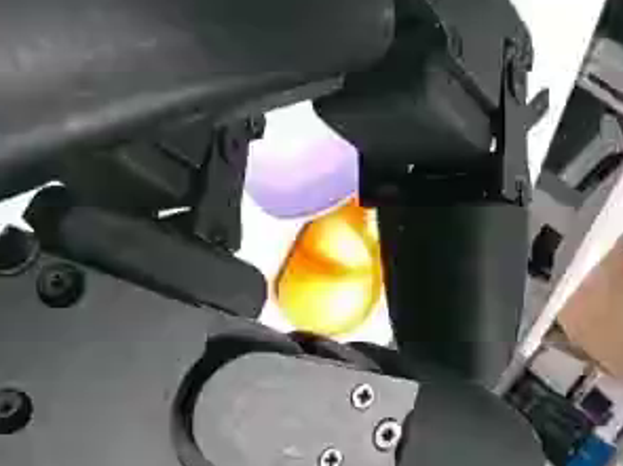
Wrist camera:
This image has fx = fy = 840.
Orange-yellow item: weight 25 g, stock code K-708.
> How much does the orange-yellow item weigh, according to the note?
The note gives its weight as 25 g.
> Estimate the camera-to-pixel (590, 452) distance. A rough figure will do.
587 centimeters, roughly.
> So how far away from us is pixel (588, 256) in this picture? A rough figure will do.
Depth: 123 centimeters.
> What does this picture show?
A close view of black and grey gripper parts with a purple item and an orange-yellow item on a bright white surface behind them, and some clutter off to the right.
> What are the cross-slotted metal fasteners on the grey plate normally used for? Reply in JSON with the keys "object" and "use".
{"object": "screw", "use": "holding parts together"}
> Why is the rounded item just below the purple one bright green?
It's orange-yellow, not green.
